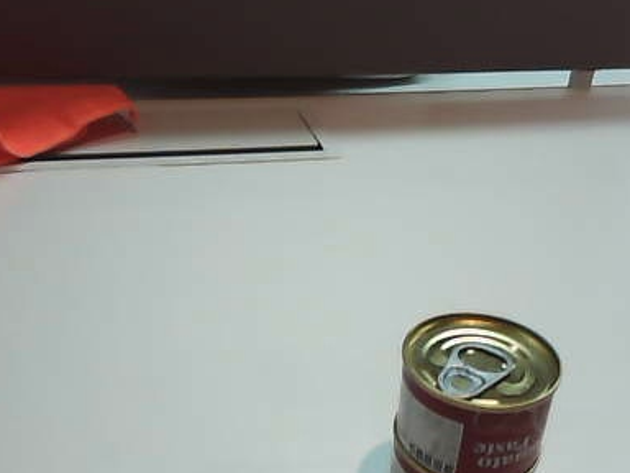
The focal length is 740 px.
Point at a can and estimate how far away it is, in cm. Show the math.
Position in the image: (481, 375)
Edges: (402, 383), (546, 415)
Span in the image = √((546 - 402)² + (415 - 383)²) = 148 px
True span ≈ 4.8 cm
Depth = focal length × true span / span in the image = 740 × 4.8 / 148 = 24.0 cm
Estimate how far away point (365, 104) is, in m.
0.711
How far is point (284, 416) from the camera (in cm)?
33.5
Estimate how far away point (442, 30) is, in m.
0.705
